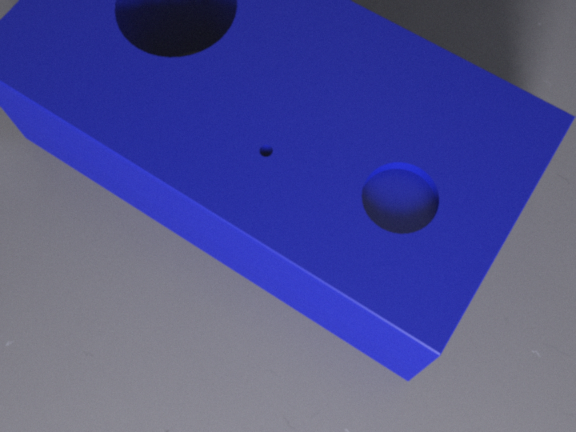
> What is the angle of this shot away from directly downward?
About 21°.
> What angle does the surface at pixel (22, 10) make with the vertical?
About 90°.
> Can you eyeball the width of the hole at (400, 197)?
About 1.0 in.
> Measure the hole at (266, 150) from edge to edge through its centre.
About 0.2 in.
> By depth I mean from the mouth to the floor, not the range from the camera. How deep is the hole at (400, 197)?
About 0.2 in.
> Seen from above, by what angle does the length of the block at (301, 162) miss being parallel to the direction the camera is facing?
About 56°.
